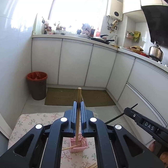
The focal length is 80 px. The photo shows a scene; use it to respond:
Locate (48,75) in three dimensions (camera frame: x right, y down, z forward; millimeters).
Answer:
(-508, -119, 1050)

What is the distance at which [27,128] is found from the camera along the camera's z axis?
325mm

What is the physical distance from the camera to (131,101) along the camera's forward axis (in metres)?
0.815

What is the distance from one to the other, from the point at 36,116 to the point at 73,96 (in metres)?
0.729

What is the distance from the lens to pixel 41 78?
0.936m

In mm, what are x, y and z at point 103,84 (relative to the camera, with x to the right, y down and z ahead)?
(342, 6, 1351)

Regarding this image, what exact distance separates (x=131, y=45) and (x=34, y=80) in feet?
5.874

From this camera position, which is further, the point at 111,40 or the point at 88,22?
the point at 88,22

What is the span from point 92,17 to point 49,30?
0.963 metres

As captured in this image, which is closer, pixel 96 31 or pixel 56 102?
pixel 56 102

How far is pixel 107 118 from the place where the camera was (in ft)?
2.881

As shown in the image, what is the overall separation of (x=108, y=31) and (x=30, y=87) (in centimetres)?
175.1

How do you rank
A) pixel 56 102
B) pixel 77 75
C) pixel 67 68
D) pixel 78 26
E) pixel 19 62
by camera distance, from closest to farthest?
pixel 19 62 → pixel 56 102 → pixel 67 68 → pixel 77 75 → pixel 78 26

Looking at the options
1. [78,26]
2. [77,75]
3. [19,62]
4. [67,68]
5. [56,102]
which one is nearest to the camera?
[19,62]

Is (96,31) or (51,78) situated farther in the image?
(96,31)

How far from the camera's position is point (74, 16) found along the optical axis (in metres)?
1.213

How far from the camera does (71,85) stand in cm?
124.0

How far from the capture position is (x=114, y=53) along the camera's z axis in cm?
110.2

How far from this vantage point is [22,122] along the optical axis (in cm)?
34.1

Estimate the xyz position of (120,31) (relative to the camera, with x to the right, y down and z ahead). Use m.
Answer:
(0.798, -1.115, 1.303)

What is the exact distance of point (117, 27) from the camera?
135.4 cm

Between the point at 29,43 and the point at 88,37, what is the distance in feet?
3.230

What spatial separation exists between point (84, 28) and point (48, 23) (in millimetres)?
704
